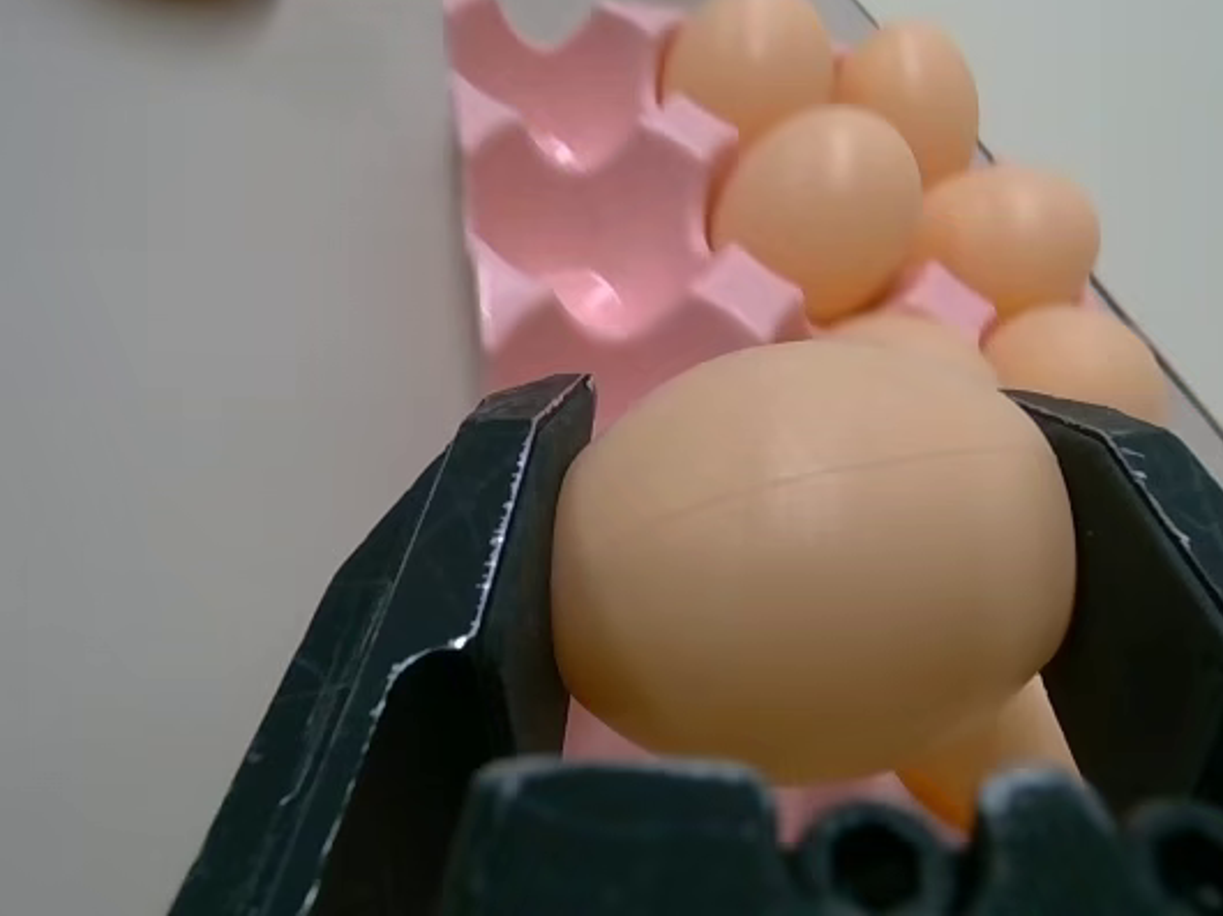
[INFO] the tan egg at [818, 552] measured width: 44 mm
